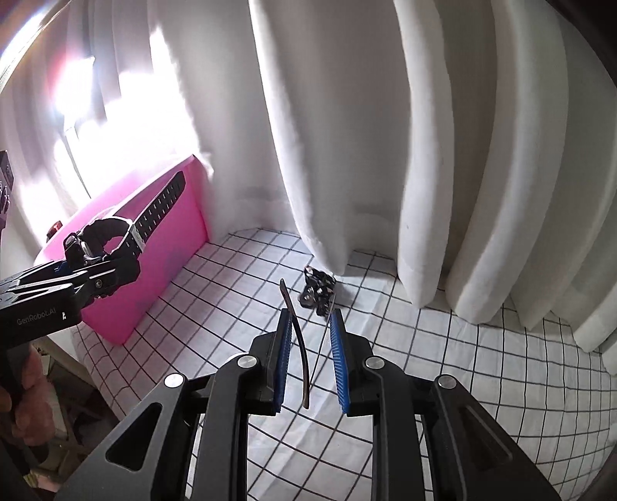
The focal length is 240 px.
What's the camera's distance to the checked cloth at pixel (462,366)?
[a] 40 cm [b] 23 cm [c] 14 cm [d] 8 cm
b
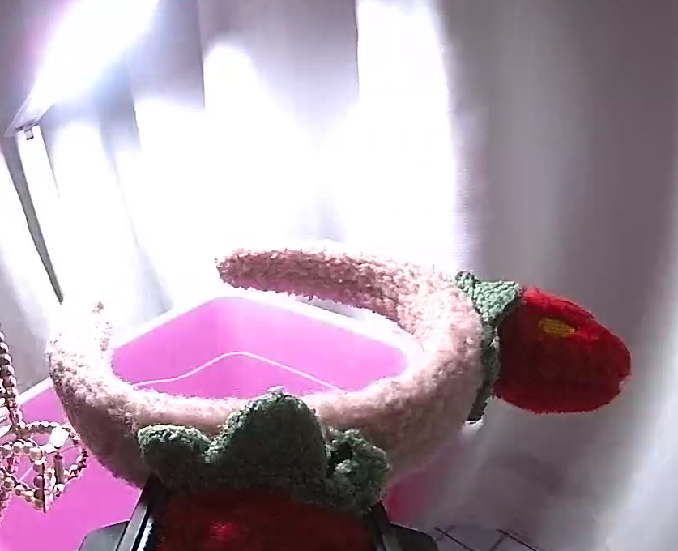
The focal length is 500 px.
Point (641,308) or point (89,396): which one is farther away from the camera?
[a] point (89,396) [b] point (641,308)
b
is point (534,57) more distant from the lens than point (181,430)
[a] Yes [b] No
a
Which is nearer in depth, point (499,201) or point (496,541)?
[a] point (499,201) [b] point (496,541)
a
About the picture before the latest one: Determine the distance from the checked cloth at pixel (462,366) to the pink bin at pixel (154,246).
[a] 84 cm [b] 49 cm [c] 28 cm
b
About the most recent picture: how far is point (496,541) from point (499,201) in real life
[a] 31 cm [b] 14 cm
a
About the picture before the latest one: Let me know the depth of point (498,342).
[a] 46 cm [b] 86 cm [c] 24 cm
c
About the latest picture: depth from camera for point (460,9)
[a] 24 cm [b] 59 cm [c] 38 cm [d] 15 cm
a
